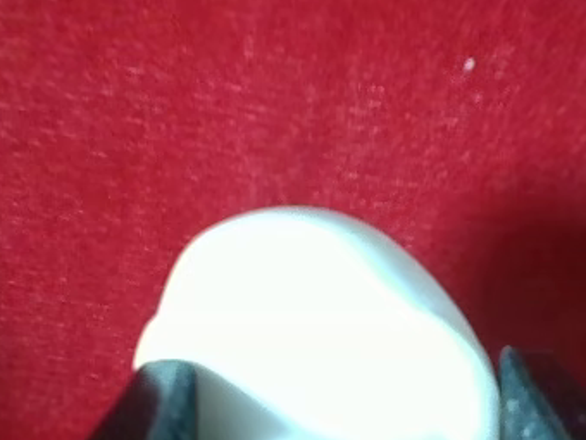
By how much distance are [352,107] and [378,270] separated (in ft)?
0.247

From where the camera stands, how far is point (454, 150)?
0.187m

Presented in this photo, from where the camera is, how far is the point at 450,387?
11.4 centimetres

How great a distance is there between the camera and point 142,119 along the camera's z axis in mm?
193

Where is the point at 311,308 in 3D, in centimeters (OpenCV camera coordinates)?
(0.2, 0.9, 11.2)

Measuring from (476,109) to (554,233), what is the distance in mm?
27

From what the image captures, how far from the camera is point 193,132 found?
0.632 feet

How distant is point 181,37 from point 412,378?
94 millimetres

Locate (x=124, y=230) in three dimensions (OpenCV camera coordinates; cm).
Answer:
(-3.2, 0.2, 20.2)

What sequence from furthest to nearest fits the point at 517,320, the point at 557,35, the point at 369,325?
the point at 517,320, the point at 557,35, the point at 369,325

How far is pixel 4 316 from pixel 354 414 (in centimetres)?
12.0

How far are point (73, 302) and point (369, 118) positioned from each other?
70 millimetres

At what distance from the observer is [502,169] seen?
0.614ft

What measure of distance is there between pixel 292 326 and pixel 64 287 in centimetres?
10.6

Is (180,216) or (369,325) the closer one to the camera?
(369,325)

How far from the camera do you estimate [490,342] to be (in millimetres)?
200

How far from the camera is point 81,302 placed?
0.686 feet

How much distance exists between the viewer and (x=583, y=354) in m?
0.198

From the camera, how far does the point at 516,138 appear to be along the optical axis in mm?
185

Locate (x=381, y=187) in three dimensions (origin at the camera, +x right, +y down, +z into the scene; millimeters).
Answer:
(16, -6, 192)

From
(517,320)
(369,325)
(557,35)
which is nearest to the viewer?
(369,325)

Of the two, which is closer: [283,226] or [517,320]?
[283,226]

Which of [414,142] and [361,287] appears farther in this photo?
[414,142]
